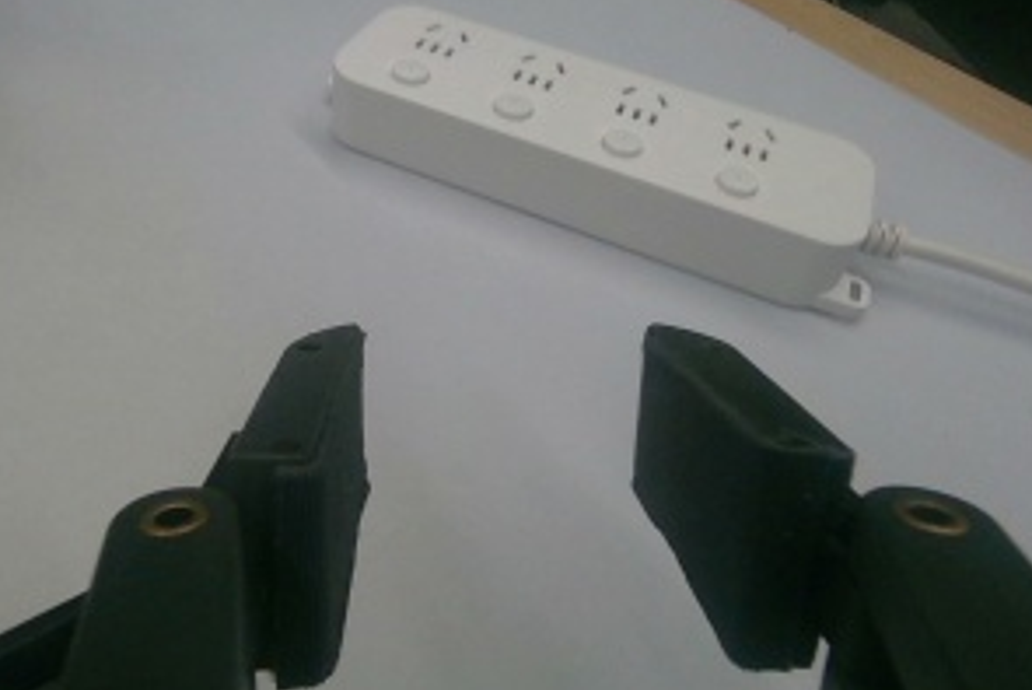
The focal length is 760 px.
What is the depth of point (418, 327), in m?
0.25
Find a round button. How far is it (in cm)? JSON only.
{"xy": [624, 145], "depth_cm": 26.8}
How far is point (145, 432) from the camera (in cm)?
21.3
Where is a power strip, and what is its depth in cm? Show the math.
Pixel: (683, 176)
Endpoints: (338, 63), (862, 238)
Size in the image = √((862 − 338)² + (238 − 63)²) = 552 px
True size ≈ 19.4 cm
Distance from the camera = focal length × true size ÷ size in the image = 760 × 19.4 ÷ 552 = 26.7 cm
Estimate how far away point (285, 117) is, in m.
0.32
